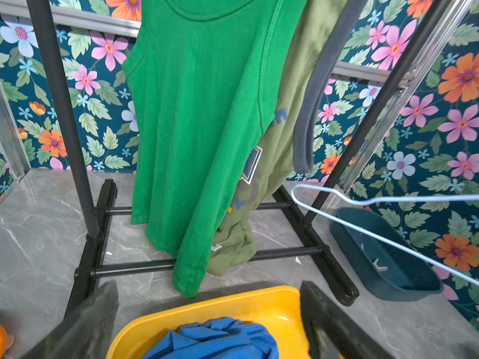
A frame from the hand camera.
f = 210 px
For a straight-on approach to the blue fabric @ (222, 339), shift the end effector 17mm right and 266mm down.
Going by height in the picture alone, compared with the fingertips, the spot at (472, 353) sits lower.
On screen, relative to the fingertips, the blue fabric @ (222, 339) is lower.
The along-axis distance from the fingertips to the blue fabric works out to 114mm.
